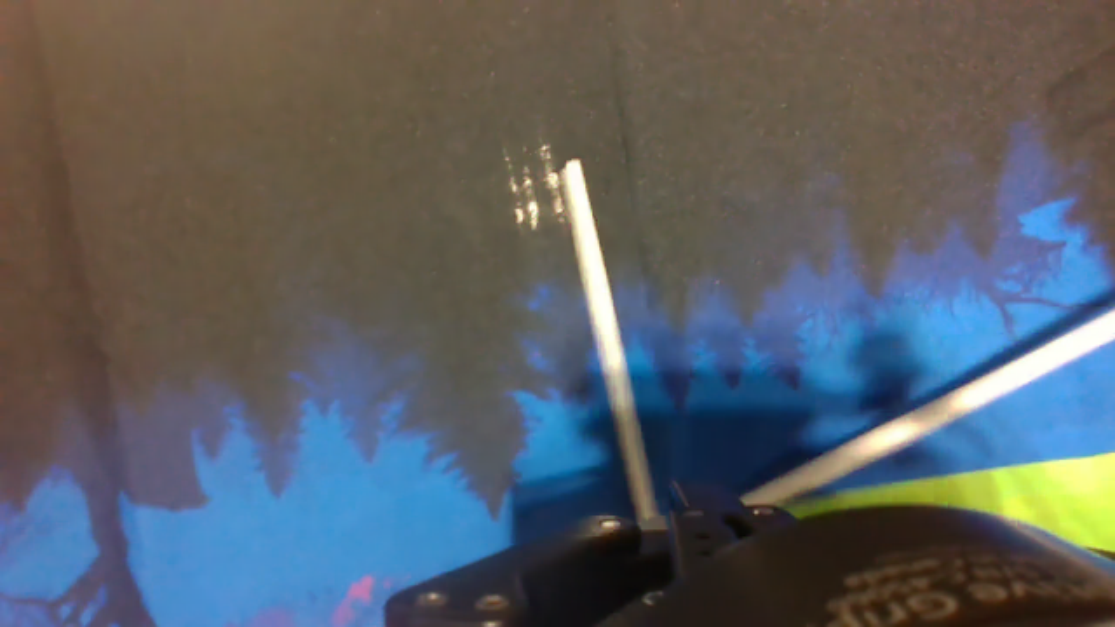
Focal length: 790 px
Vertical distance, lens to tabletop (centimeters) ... 32.4
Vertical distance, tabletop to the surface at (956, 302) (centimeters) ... 0.0
